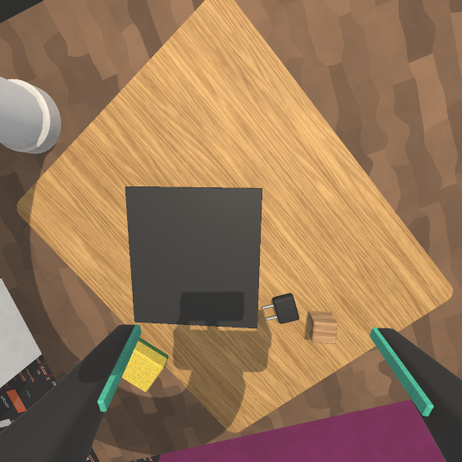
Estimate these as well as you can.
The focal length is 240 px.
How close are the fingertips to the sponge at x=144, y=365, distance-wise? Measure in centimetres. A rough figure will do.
35 centimetres
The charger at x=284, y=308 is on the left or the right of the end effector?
Right
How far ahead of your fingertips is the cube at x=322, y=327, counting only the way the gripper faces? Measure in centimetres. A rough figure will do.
18 centimetres
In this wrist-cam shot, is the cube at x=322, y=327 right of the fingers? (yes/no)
Yes
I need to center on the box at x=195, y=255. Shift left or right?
Left
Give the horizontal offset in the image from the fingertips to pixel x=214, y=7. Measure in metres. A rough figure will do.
0.03 metres to the left
